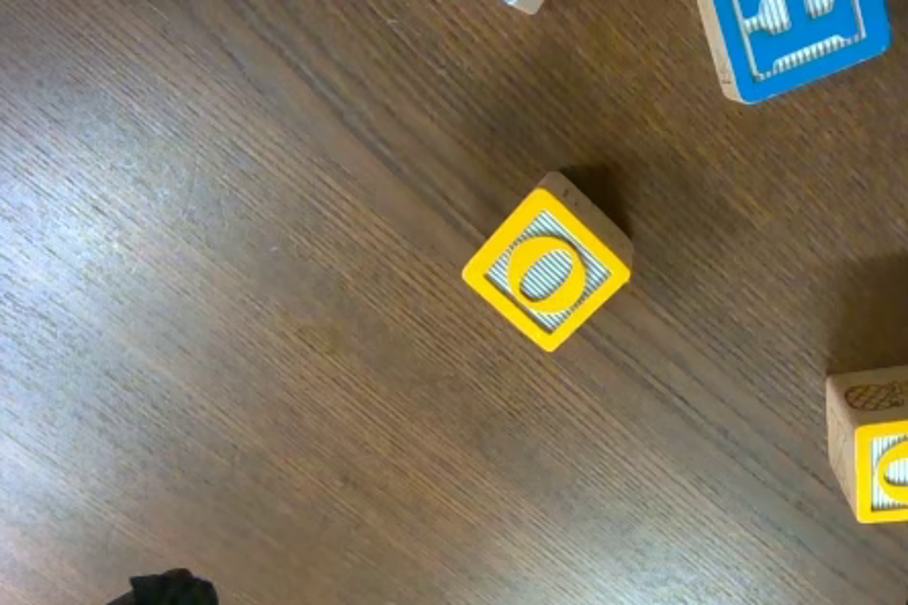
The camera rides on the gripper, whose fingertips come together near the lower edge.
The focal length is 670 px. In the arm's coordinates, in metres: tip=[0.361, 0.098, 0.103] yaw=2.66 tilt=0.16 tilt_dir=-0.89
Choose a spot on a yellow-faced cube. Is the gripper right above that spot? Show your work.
Yellow-faced cube: pixel (547, 268)
Going straight down, the gripper lands at: (591, 340)
Offset right in the image: about -0.009 m
Offset up in the image: about 0.029 m
Image right, in the arm's axes = (cos(yaw), sin(yaw)) = (cos(2.66), sin(2.66)) = (-0.886, 0.463)
Image up, in the arm's axes = (-sin(yaw), cos(yaw)) = (-0.463, -0.886)
Move = offset right * image right + offset up * image up = -0.009 * (-0.886, 0.463) + 0.029 * (-0.463, -0.886) = (-0.005, -0.030) m
Goal = tip + move = (0.361, 0.098) + (-0.005, -0.030) = (0.356, 0.068) m
Distance to move = sqrt((-0.005)^2 + (-0.030)^2) = 0.030 m
Lined up (within 0.02 m)? 0.030 >= 0.02, so no
